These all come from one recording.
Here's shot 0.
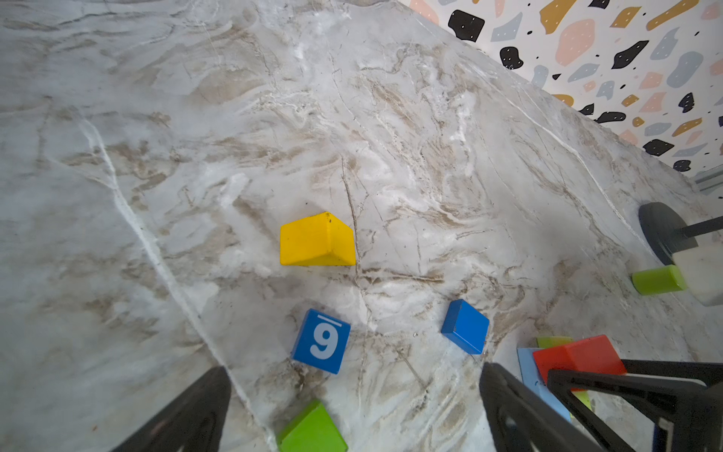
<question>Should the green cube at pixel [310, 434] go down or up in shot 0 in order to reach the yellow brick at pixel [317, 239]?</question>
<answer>up</answer>
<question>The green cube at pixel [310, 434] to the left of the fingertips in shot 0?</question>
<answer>yes</answer>
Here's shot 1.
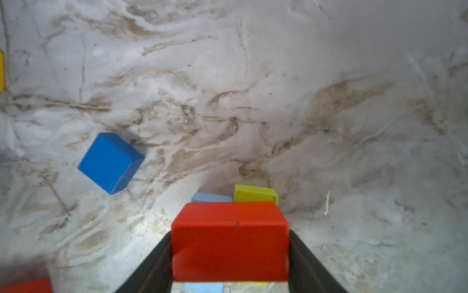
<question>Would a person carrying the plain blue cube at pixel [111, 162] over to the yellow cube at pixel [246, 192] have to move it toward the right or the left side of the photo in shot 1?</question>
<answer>right</answer>
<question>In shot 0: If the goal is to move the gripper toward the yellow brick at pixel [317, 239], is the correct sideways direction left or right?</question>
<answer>left</answer>
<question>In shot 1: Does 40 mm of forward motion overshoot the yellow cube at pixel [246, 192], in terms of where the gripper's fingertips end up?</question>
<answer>yes</answer>
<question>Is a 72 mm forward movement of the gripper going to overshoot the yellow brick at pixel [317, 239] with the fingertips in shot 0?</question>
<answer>no</answer>
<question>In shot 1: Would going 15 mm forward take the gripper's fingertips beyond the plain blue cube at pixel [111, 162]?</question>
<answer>no</answer>
